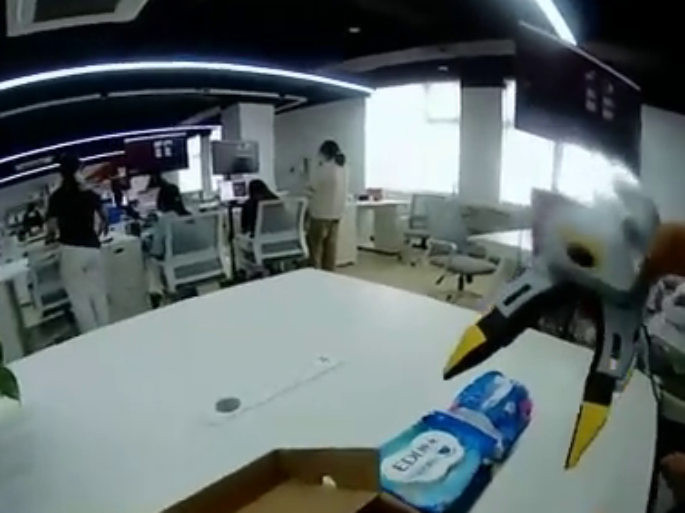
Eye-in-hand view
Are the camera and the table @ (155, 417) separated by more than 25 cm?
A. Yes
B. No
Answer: A
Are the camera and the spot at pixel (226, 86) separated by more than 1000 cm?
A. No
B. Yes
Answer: A
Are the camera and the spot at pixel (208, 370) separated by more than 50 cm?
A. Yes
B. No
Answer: A
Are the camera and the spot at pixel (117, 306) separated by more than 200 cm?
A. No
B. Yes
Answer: B
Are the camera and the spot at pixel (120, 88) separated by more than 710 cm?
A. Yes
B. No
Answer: B
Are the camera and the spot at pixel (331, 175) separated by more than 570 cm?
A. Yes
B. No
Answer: B
